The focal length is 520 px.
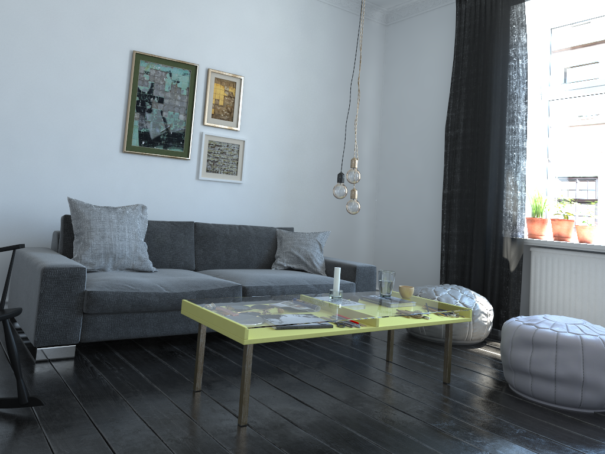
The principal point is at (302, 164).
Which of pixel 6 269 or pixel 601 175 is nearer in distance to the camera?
pixel 6 269

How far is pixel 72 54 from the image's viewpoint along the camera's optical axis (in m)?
3.86

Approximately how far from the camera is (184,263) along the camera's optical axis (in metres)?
3.85

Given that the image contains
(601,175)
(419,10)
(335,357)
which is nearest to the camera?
(335,357)

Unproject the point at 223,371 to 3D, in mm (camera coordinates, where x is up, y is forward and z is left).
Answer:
(-1073, 2704, 413)

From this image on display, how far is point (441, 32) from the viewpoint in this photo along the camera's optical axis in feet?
16.9

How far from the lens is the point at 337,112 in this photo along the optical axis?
5.34 metres

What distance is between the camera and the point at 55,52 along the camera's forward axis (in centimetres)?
379

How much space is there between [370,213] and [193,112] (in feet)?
7.36

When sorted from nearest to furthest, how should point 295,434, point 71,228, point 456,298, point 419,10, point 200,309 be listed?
point 295,434 < point 200,309 < point 71,228 < point 456,298 < point 419,10

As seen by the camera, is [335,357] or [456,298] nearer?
[335,357]

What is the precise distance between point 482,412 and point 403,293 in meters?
0.75

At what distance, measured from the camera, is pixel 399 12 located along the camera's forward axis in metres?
5.61

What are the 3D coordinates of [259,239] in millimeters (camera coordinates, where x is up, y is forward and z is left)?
(-608, 4270, 356)

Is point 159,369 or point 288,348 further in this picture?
point 288,348

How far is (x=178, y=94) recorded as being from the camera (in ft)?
14.2

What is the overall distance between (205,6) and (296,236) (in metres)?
2.13

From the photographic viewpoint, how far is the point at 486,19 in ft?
14.9

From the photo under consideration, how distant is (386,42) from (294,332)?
14.0 feet

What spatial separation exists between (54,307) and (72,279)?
16cm

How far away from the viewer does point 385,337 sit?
3.72 meters

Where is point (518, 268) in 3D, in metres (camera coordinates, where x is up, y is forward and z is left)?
(-0.81, 4.08, -1.69)

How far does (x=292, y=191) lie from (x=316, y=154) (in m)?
0.46
